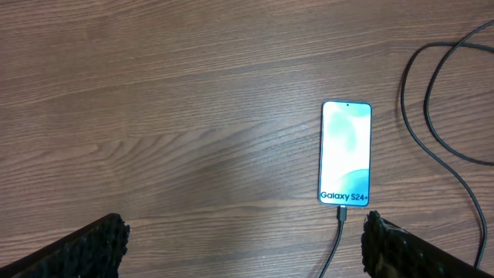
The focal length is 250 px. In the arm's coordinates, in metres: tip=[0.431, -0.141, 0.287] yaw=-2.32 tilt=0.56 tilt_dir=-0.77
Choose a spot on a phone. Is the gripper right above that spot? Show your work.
Phone: pixel (347, 115)
Spot straight below the gripper: (244, 182)
Error right in the image ≈ 0.158 m
Error up in the image ≈ 0.103 m
Image right, in the arm's axes = (cos(yaw), sin(yaw)) = (cos(-2.32), sin(-2.32)) = (-0.681, -0.732)
Image up, in the arm's axes = (-sin(yaw), cos(yaw)) = (0.732, -0.681)
Move = error right × image right + error up × image up = 0.158 × (-0.681, -0.732) + 0.103 × (0.732, -0.681) = (-0.032, -0.186) m
Goal = tip + move = (0.431, -0.141) + (-0.032, -0.186) = (0.399, -0.327) m
Length of the move = √((-0.032)² + (-0.186)²) = 0.189 m
Lined up (within 0.02 m)? 0.189 ≥ 0.02, so no
